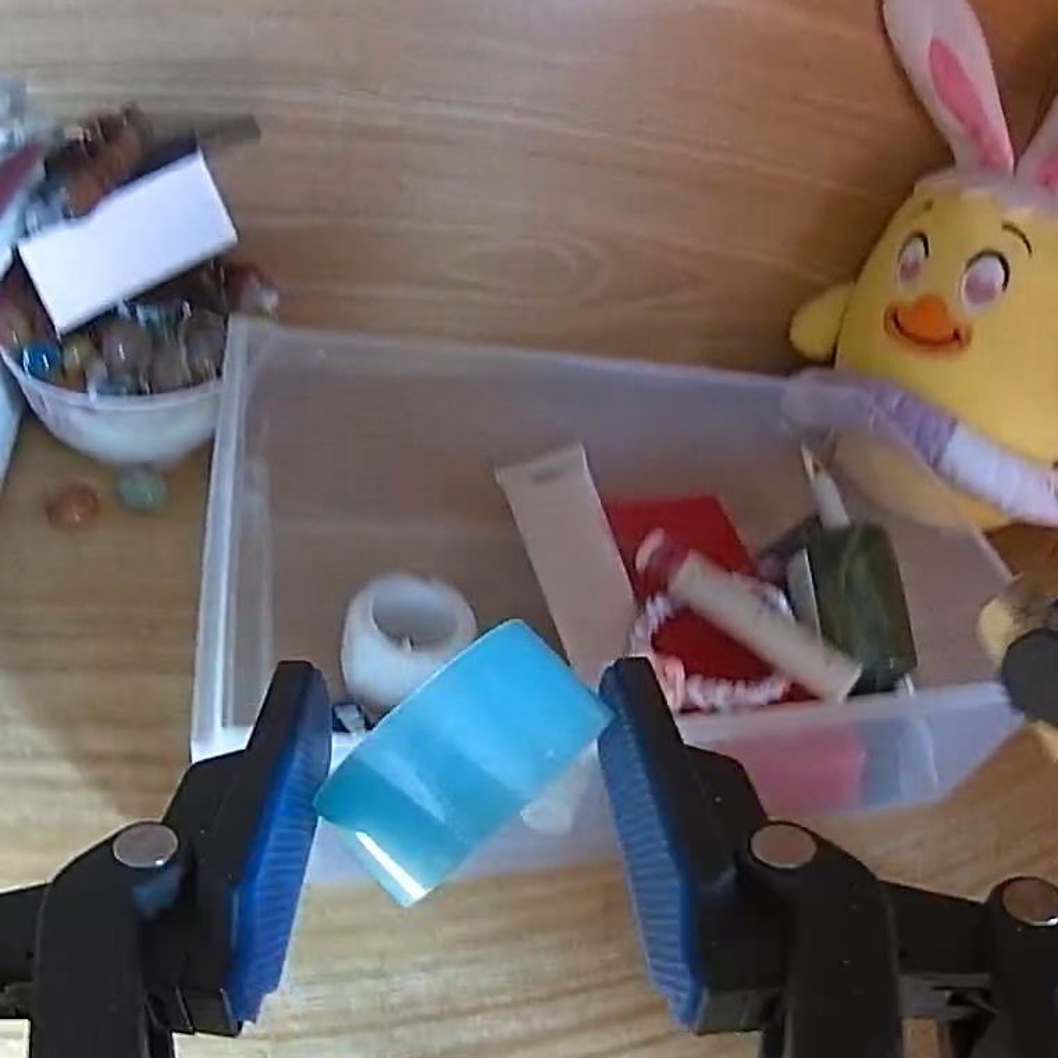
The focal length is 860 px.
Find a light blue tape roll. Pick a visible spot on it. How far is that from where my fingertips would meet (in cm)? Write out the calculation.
Where the fingertips would meet: pixel (465, 694), depth ≈ 13.1 cm
Light blue tape roll: pixel (462, 782), depth ≈ 9.4 cm
Forward = object depth - fingertip depth = 9.4 - 13.1 = -3.7 cm
Right of the fingertips ≈ 0.0 cm
Down from the fingertips ≈ 0.1 cm
Straight-line distance = sqrt(forward^2 + right^2 + down^2) = sqrt((-3.7)^2 + 0.0^2 + 0.1^2) = 3.7 cm
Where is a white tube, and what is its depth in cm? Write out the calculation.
Pixel: (566, 542)
Opposite edges: (537, 579), (618, 549)
Span in the image = sqrt((618 - 537)^2 + (579 - 549)^2) = 86 px
Physical span ≈ 3.0 cm
Distance from the camera = focal length * physical span / span in the image = 860 * 3.0 / 86 = 30.0 cm
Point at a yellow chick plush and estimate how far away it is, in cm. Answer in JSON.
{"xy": [983, 362], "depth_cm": 32.5}
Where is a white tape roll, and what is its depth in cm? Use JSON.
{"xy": [409, 629], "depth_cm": 25.6}
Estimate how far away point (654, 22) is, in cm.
33.5
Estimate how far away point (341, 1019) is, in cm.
17.9
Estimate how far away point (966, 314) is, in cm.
33.2
